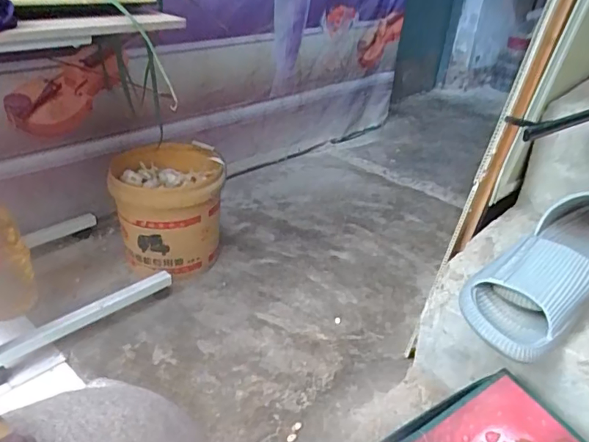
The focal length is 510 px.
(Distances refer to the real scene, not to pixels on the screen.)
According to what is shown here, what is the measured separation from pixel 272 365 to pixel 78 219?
64.7 centimetres

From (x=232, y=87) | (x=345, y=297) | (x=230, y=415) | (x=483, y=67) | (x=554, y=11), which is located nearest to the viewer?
(x=554, y=11)

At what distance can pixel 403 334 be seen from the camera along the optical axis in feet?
3.43

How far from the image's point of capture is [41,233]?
1.24 m

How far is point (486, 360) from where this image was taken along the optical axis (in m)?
0.63

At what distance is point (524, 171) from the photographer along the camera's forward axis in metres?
0.75

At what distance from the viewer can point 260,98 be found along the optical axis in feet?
4.75

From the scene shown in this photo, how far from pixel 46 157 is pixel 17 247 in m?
0.20

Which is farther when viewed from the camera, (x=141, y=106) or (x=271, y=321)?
(x=141, y=106)

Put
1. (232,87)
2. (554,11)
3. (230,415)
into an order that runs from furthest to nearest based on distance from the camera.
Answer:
(232,87) > (230,415) > (554,11)

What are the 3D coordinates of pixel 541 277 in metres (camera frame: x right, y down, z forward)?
(0.264, 0.060, 0.546)

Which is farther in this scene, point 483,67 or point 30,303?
point 483,67

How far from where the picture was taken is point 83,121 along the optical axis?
1.18 m

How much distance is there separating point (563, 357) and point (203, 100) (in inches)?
45.24

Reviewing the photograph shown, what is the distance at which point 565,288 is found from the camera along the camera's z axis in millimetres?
535

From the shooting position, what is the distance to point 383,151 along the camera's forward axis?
5.834 feet

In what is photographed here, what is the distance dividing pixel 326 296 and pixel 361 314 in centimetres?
8.9

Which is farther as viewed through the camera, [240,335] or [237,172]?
[237,172]

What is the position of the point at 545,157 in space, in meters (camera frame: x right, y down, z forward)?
(0.354, -0.090, 0.722)

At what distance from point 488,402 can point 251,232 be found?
0.89m

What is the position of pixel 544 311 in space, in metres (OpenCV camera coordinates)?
(0.260, 0.094, 0.531)

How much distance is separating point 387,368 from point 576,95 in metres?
0.56

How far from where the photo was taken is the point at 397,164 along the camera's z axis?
66.45 inches
